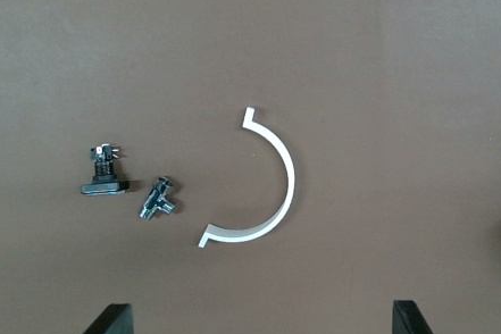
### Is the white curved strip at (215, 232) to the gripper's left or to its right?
left

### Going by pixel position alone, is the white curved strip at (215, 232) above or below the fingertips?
above

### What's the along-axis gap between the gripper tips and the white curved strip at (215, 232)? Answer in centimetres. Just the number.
41.3

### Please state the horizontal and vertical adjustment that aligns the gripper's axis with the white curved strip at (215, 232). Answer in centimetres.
left: 9.4, then down: 8.9

